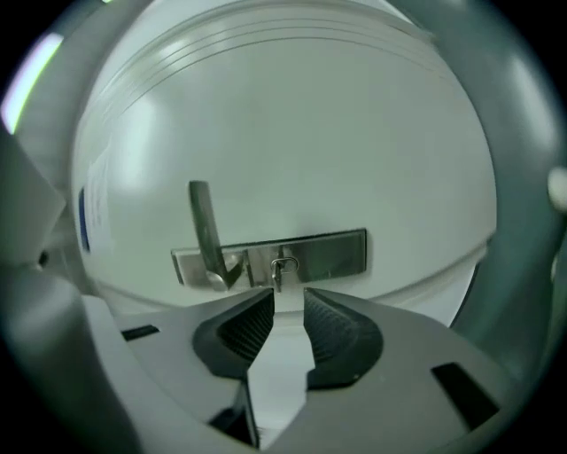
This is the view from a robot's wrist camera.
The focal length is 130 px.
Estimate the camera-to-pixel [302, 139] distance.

18.7 cm

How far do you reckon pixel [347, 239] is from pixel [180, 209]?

27.0 cm

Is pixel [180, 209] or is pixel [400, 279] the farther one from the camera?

pixel [400, 279]

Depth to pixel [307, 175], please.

19.4 cm

